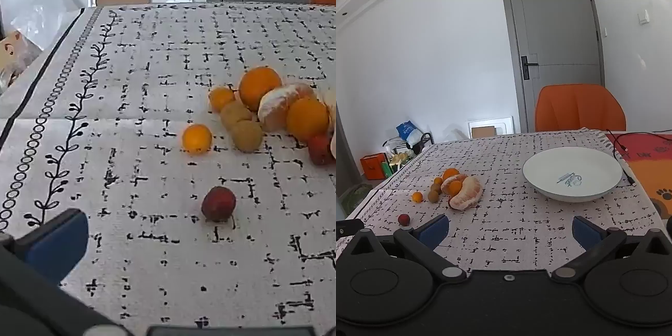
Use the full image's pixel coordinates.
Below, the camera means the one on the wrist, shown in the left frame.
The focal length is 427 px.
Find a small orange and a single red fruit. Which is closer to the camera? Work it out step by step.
Small orange: at (196, 139), depth: about 34.4 cm
Single red fruit: at (218, 203), depth: about 27.8 cm
Depths: 27.8 < 34.4
Closer to the camera: single red fruit
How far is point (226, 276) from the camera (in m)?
0.25
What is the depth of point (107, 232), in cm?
26.7
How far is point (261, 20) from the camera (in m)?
0.63
